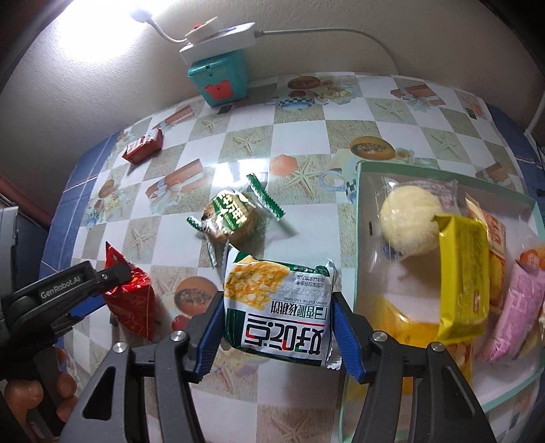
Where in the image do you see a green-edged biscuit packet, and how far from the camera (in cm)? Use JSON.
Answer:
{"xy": [232, 218], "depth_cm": 17.8}

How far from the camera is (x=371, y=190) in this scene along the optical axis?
0.516 feet

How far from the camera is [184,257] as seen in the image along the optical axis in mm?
197

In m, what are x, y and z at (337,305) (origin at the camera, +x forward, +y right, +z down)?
(0.100, 0.031, 0.033)

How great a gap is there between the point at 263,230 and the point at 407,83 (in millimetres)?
339

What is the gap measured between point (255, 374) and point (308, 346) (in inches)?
3.32

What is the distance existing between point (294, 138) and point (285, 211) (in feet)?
0.318

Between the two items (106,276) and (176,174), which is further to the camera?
(176,174)

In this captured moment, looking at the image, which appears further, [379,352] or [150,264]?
[150,264]

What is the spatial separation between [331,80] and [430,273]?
304mm

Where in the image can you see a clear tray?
[361,218]

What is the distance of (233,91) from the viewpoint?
0.848 ft

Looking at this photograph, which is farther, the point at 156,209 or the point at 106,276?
the point at 156,209

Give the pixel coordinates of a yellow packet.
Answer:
[463,279]

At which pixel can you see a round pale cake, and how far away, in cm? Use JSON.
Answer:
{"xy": [409, 222], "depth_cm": 12.8}

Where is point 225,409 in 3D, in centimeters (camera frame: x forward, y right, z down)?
(13.8, -4.5, 15.1)

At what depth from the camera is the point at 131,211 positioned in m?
0.240

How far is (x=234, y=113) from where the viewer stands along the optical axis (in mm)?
266

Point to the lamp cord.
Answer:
(340, 29)

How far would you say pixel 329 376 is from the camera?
0.446 ft

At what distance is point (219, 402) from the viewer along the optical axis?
141 mm

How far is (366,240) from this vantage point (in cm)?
15.8
